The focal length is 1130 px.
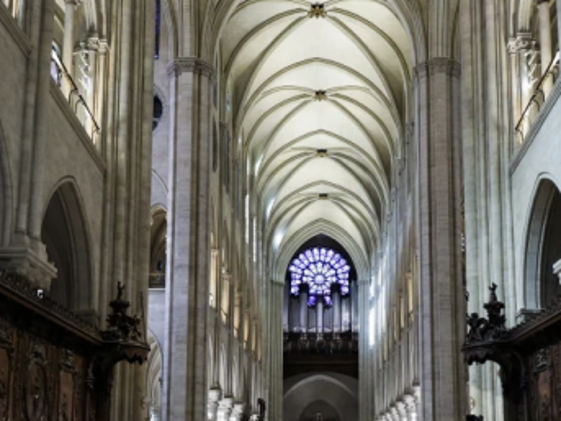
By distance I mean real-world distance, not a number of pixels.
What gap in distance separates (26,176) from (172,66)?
15.1 meters

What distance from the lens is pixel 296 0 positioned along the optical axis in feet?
105

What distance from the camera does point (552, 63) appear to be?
50.3 feet

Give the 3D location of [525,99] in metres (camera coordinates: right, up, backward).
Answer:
(3.76, 1.70, -17.12)

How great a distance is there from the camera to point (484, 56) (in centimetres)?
1912

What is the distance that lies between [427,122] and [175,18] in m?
6.68

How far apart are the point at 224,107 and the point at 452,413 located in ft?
41.6

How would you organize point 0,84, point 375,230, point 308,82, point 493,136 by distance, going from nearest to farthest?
point 0,84 < point 493,136 < point 308,82 < point 375,230

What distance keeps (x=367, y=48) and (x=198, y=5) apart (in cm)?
805

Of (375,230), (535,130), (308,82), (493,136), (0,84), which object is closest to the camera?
(0,84)

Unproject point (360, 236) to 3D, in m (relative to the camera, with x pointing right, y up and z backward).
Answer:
(3.95, -1.28, -55.50)

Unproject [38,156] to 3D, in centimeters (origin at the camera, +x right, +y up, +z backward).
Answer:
(-279, 63, -1304)

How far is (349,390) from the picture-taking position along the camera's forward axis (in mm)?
56715

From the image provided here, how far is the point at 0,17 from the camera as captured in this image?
40.1 feet

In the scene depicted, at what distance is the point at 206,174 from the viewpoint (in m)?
28.1

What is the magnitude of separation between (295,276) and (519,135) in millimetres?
40113

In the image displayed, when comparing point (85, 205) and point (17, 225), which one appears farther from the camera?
point (85, 205)

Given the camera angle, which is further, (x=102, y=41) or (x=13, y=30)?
(x=102, y=41)

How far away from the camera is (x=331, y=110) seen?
135ft

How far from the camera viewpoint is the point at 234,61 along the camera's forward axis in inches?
1331

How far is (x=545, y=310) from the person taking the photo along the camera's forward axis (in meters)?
12.0

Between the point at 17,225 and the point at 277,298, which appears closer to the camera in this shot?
the point at 17,225

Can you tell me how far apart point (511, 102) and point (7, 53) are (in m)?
8.44
